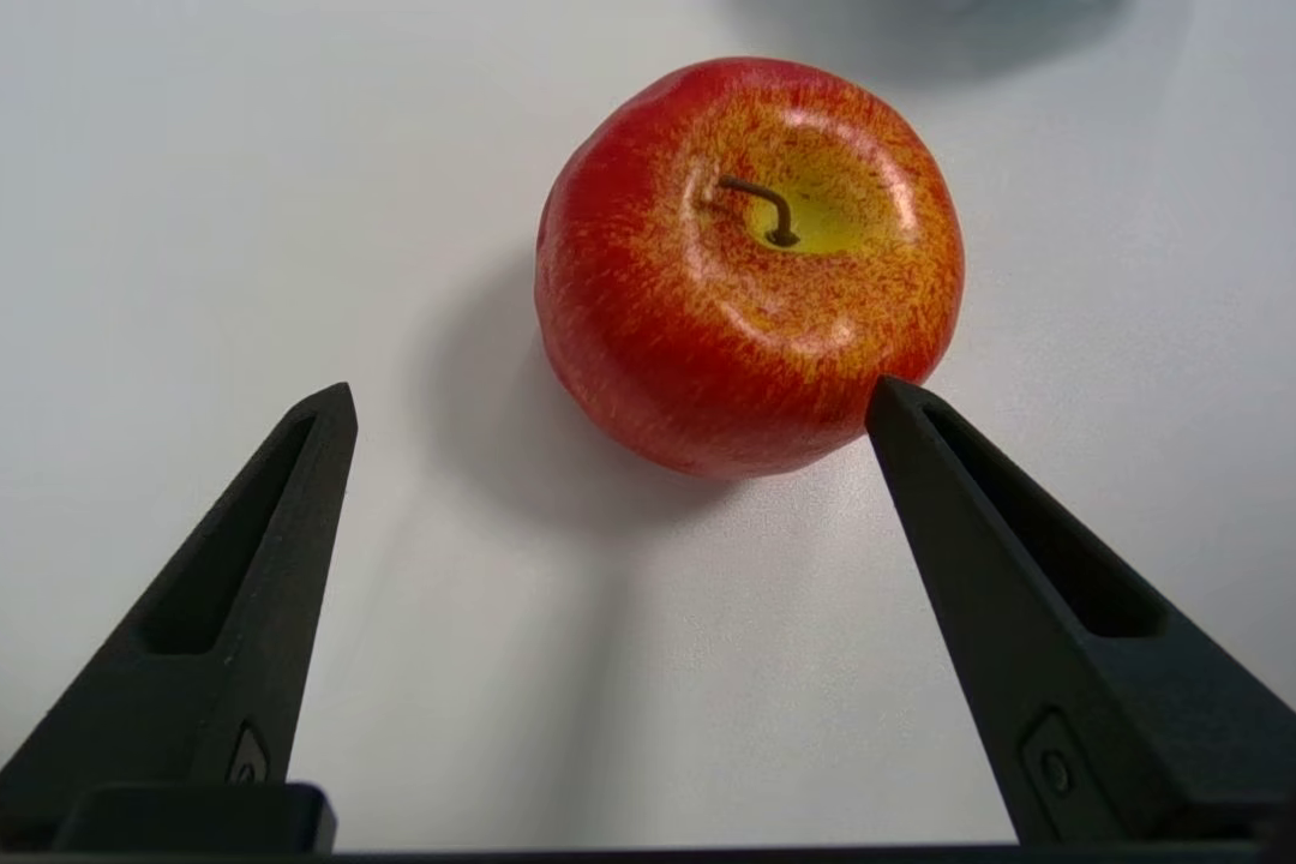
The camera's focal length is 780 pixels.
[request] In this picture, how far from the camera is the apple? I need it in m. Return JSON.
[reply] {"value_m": 0.132}
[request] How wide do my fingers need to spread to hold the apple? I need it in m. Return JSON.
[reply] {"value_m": 0.077}
